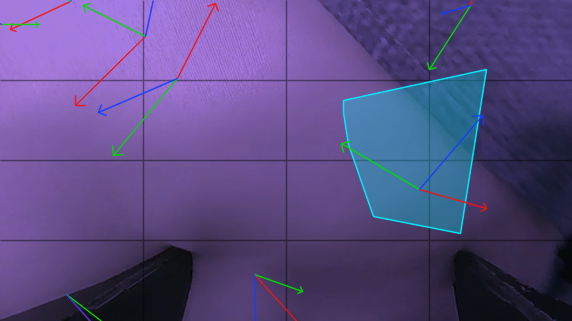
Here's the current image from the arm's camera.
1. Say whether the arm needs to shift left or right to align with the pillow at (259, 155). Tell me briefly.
Left for the pillow at (259, 155).
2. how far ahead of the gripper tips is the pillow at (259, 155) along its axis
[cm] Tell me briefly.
Something like 0.5 cm.
